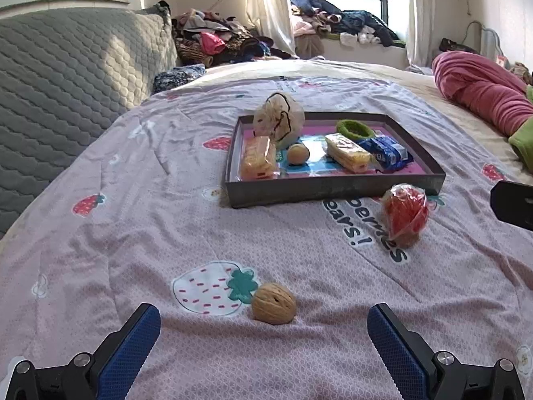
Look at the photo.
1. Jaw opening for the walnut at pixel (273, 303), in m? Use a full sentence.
From the image, the width of the walnut at pixel (273, 303) is estimated at 0.033 metres.
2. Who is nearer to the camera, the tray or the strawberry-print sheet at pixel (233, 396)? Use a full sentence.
In this photo, of the tray and the strawberry-print sheet, the one closer to the camera is the strawberry-print sheet.
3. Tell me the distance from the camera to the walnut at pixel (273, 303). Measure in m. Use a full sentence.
The z-distance from the camera to the walnut at pixel (273, 303) is 0.178 metres.
